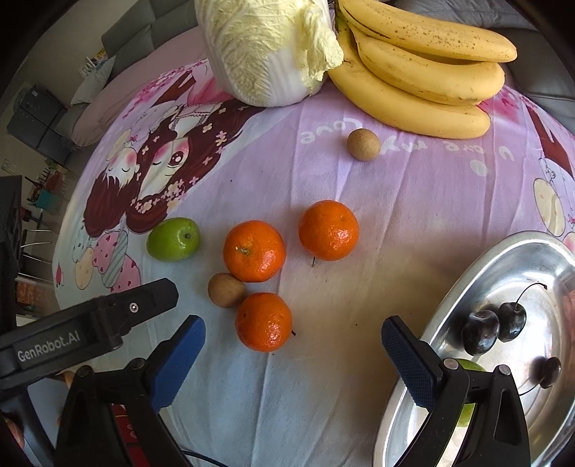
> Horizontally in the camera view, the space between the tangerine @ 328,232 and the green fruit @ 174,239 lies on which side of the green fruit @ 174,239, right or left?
right
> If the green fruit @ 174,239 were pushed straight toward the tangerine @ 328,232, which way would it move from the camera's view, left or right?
right
